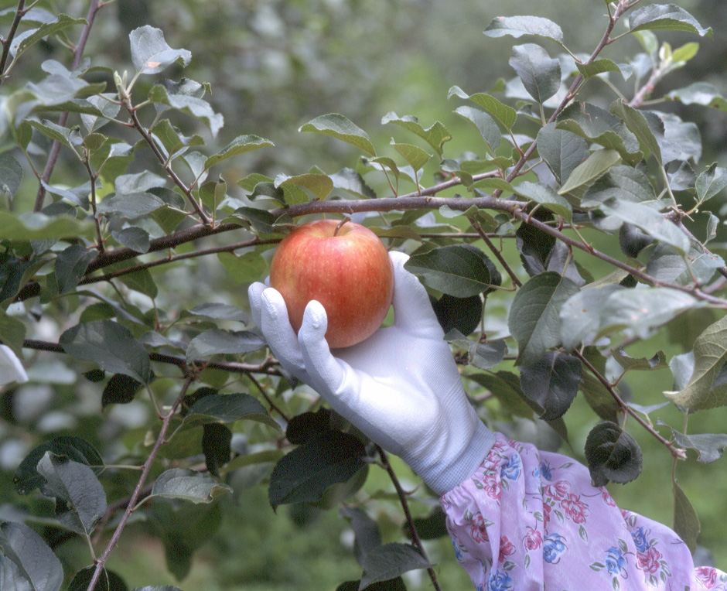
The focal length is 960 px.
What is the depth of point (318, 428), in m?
0.715
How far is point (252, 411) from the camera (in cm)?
67.0
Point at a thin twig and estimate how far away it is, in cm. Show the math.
Position in the image: (629, 410)
Opposite edges: (573, 351), (685, 459)
Apparent size = √((685 − 573)² + (459 − 351)²) = 156 px
Physical size ≈ 10.7 cm
Distance from the camera = focal length × physical size ÷ apparent size = 960 × 10.7 ÷ 156 = 65.8 cm
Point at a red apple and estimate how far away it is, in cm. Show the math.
Position in the image: (335, 277)
Opposite edges: (290, 234), (381, 322)
Apparent size = √((381 − 290)² + (322 − 234)²) = 127 px
Physical size ≈ 8.7 cm
Distance from the camera = focal length × physical size ÷ apparent size = 960 × 8.7 ÷ 127 = 65.8 cm
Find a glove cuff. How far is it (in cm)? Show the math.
Position in the image: (460, 462)
Opposite edges: (429, 487), (493, 433)
Apparent size = √((493 − 429)² + (487 − 433)²) = 84 px
Physical size ≈ 5.8 cm
Distance from the camera = focal length × physical size ÷ apparent size = 960 × 5.8 ÷ 84 = 66.3 cm
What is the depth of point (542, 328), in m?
0.590
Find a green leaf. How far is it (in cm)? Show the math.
Position in the image: (453, 270)
Opposite edges: (405, 263), (490, 276)
Apparent size = √((490 − 405)² + (276 − 263)²) = 86 px
Physical size ≈ 5.8 cm
Distance from the camera = focal length × physical size ÷ apparent size = 960 × 5.8 ÷ 86 = 64.7 cm
